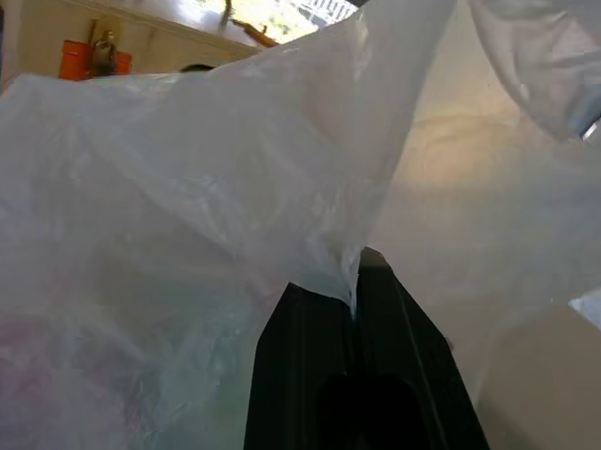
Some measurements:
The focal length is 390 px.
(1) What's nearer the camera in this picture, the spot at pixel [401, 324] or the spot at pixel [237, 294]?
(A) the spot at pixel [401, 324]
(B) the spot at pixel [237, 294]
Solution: (A)
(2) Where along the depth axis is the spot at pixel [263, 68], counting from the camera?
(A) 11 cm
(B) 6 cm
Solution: (A)
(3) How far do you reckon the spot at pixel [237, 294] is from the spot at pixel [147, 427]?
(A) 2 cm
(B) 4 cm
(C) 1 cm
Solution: (B)
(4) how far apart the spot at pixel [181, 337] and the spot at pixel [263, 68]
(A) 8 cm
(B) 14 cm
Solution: (A)
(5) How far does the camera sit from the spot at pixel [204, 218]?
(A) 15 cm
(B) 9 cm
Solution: (B)
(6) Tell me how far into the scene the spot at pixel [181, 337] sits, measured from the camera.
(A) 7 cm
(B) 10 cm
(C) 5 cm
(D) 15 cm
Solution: (B)
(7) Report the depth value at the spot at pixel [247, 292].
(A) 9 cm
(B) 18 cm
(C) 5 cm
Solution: (A)
